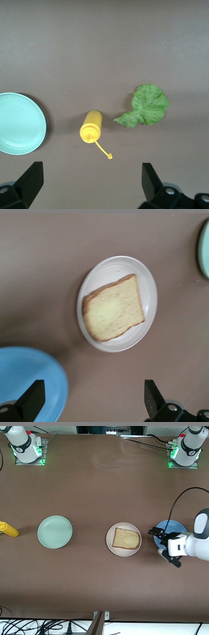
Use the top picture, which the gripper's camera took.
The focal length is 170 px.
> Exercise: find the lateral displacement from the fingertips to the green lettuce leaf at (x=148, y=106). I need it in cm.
14.1 centimeters to the right.
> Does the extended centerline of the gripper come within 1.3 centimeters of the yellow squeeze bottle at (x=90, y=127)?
No.
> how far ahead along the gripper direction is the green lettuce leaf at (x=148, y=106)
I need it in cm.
About 34.0 centimeters.
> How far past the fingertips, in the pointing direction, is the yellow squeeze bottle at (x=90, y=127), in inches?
About 8.4 inches.
